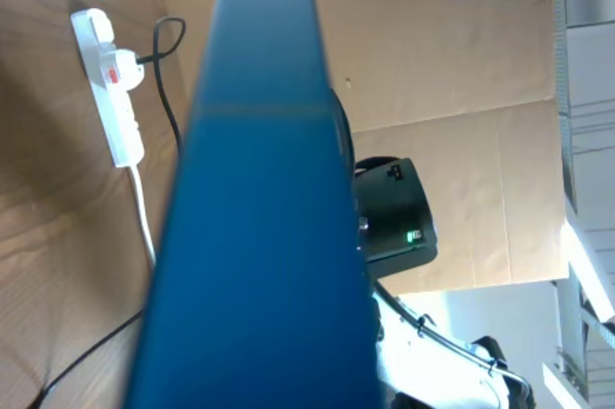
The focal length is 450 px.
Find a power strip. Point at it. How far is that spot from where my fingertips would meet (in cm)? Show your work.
Where the fingertips would meet: at (252, 319), depth: about 9.5 cm
Power strip: at (112, 69), depth: about 54.9 cm
Ahead = object depth - fingertip depth = 54.9 - 9.5 = 45.4 cm
Right of the fingertips: about -17.5 cm
Down from the fingertips: about -14.5 cm
Distance = sqrt(ahead^2 + right^2 + down^2) = sqrt(45.4^2 + (-17.5)^2 + (-14.5)^2) = 50.8 cm
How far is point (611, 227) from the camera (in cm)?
297.1
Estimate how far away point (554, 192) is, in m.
0.938
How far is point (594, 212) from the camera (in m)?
2.973
